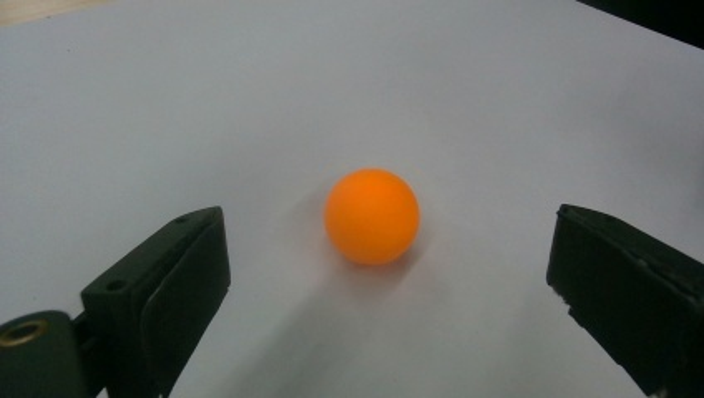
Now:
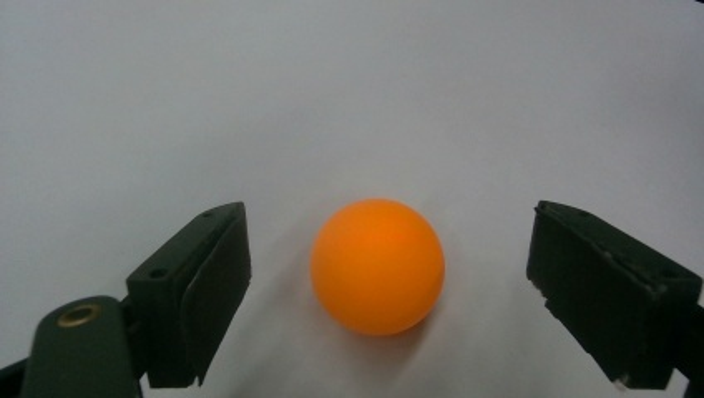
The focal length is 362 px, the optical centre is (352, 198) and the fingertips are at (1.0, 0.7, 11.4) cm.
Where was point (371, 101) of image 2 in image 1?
[369, 104]
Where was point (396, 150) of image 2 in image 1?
[389, 141]
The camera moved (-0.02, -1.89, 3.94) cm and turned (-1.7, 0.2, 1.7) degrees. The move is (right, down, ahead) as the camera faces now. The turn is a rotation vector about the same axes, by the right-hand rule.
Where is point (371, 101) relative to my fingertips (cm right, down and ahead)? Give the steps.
Match in image 1: (369, 104)
Lens distortion: small
Without the rotation = (369, 104) rotated by (1.7, -0.2, -1.7) degrees = (365, 92)
Disparity in y = 92 - 101 = -9 px, too small to triangulate
Estimated depth ≈ 18.4 cm
Right of the camera = (x - centre x) · depth / focal length = (371 - 352) · 18.4 / 362 = 1.0 cm
Down from the camera = (y - centre y) · depth / focal length = (101 - 198) · 18.4 / 362 = -4.9 cm
Offset = (right, down, depth) - fingertips = (1.0, -4.9, 18.4) - (1.0, 0.7, 11.4) = (0.0, -5.6, 7.0) cm
Between the fingers? no
